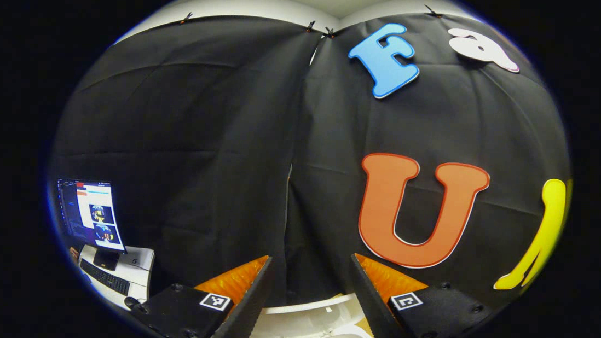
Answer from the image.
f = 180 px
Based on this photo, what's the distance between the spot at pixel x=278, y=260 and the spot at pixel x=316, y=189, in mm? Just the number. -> 368
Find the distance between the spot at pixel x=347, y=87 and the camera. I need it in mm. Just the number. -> 499
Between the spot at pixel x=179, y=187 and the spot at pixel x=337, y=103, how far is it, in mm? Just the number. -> 627
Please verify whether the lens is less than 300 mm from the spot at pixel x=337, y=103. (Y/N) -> N
